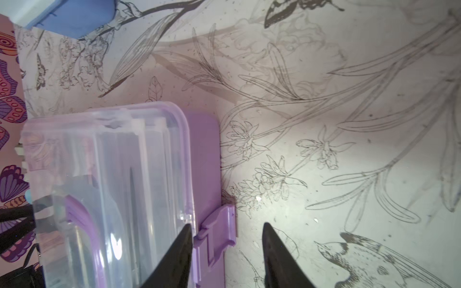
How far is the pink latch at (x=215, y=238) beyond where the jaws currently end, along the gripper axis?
5 cm
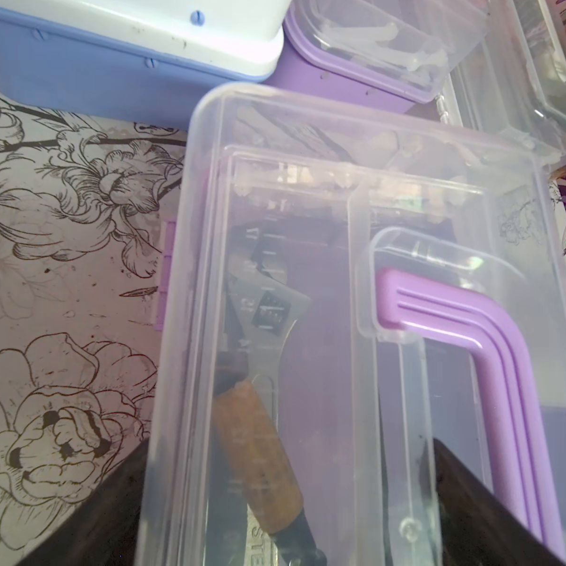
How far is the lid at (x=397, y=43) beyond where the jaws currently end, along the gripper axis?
21 cm
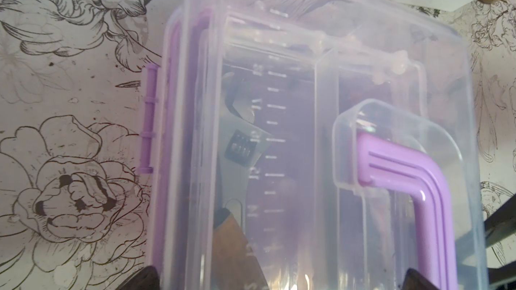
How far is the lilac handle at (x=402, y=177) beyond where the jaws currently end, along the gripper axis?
2 cm
